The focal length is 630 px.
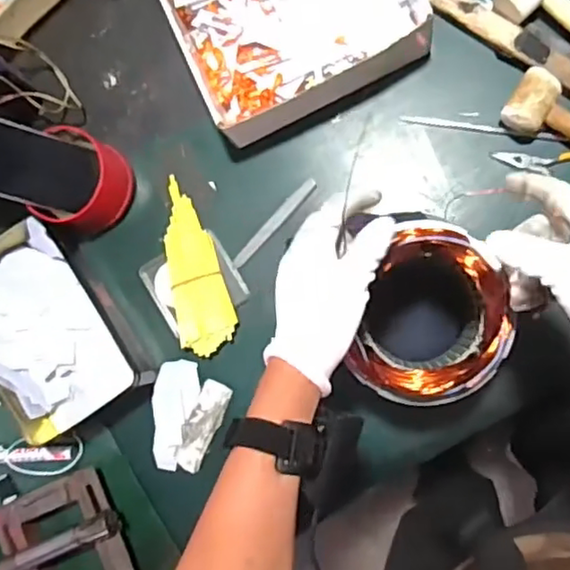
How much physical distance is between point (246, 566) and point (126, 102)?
0.564 m

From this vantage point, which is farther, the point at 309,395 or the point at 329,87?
the point at 329,87

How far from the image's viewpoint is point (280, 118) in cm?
68.6

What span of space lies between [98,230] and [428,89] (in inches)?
16.00

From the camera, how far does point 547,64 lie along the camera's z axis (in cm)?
65.0

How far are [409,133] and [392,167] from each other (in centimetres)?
4.0

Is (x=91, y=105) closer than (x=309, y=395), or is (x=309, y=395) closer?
(x=309, y=395)

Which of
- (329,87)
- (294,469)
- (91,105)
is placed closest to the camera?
(294,469)

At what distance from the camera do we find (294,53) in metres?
0.682

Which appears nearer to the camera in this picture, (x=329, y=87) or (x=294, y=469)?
(x=294, y=469)

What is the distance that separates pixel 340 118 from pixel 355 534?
980mm

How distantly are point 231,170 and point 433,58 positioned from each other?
25.6 cm

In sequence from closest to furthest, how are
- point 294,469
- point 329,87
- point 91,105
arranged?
point 294,469
point 329,87
point 91,105

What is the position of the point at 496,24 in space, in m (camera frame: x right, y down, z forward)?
(0.227, -0.276, 0.661)

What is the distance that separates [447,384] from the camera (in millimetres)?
509

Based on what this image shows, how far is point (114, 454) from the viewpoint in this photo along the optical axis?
0.728m

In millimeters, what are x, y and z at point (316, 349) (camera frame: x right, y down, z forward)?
(25, 48, 455)

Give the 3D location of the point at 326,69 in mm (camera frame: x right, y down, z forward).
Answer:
(48, -229, 677)

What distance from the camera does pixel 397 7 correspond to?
0.665 metres

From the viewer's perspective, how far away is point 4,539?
709 millimetres

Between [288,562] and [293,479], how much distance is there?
0.170 feet

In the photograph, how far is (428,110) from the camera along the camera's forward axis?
696 mm

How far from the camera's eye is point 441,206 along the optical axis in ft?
2.216
